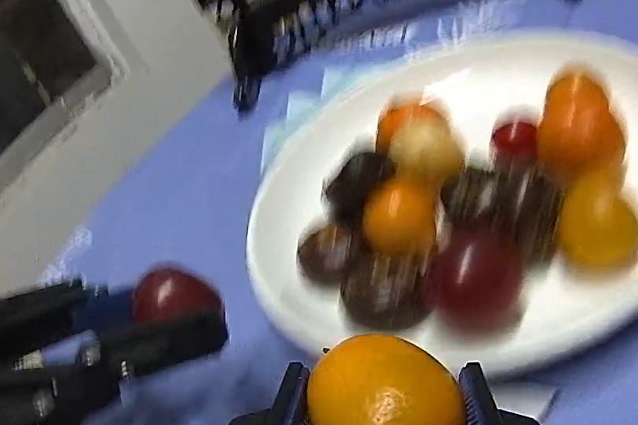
The red fruit at [476, 274] measures 0.036 m across.
Measured from the camera, the farther of the small red tomato at [168, 291] and the plate at [489, 76] is the plate.
Between the orange fruit at [385, 405] and the red fruit at [476, 274], the nearer to the camera turns out to be the orange fruit.
